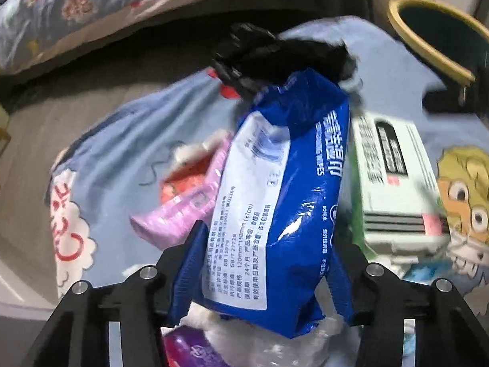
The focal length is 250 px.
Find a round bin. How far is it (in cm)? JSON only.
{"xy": [445, 37], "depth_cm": 35.7}
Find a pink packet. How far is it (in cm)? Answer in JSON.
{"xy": [166, 226], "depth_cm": 16.1}
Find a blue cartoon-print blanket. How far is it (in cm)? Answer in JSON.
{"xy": [103, 181], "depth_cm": 22.2}
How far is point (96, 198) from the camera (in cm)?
21.4
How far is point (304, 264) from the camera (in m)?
0.099
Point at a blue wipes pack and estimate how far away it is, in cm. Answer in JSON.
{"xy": [268, 253], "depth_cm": 10.5}
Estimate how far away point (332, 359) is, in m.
0.137
